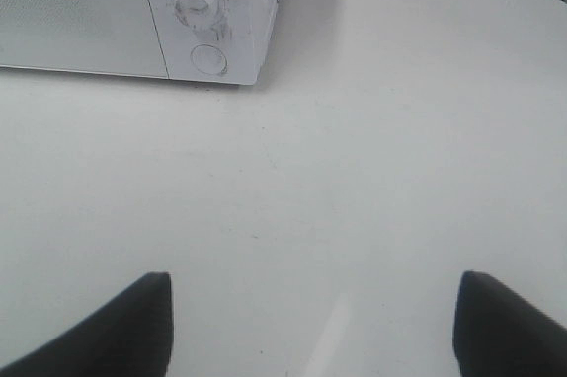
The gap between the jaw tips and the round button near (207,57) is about 42.1 centimeters.
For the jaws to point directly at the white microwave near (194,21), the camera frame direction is up.
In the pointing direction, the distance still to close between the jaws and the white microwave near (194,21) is 36.8 centimeters.
